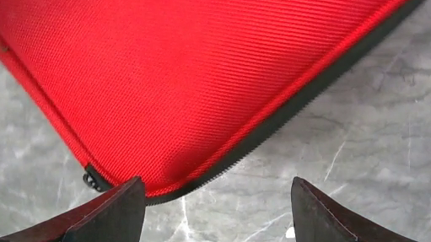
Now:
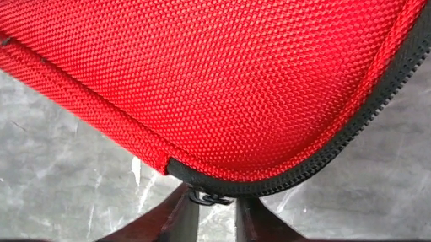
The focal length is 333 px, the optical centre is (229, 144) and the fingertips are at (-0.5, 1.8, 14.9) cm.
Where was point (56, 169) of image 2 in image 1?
[31, 149]
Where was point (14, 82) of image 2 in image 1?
out of view
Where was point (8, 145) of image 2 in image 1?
out of view
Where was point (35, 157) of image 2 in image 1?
[14, 140]
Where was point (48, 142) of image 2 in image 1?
[25, 128]
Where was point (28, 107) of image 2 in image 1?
[9, 99]
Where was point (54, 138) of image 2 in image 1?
[30, 124]
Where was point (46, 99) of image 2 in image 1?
[24, 94]
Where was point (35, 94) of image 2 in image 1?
[15, 90]
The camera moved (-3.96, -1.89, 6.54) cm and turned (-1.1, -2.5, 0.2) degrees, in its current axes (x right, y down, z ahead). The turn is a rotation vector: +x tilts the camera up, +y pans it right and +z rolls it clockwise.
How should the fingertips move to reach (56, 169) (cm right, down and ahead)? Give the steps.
In image 1: (31, 149)
Lens distortion: small
Without the rotation = (31, 149) rotated by (1.1, 2.5, -0.2) degrees = (50, 143)
Parallax in y = 143 - 169 = -26 px
Pixels from centre = 143 - 144 = -1 px
Depth = (focal length · move down - pixels from centre · move ahead) / parallax = (333 · (-1.89) - (-1) · 6.54) / (-26) = (-629.37 - (-6.54)) / (-26) = -622.83 / (-26) = 24.0 cm
Right of the camera ≈ -12.7 cm
Down from the camera ≈ 1.8 cm
Offset = (right, down, depth) - fingertips = (-12.7, 1.8, 24.0) - (-0.5, 1.8, 14.9) = (-12.2, 0.0, 9.1) cm
Between the fingers? no
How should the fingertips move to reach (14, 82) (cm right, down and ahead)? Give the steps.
In image 1: out of view, so can't triangulate
Depth ≈ 24.2 cm
Right of the camera ≈ -15.8 cm
Down from the camera ≈ -4.6 cm
Offset = (right, down, depth) - fingertips = (-15.8, -4.6, 24.2) - (-0.5, 1.8, 14.9) = (-15.3, -6.4, 9.3) cm
Between the fingers? no
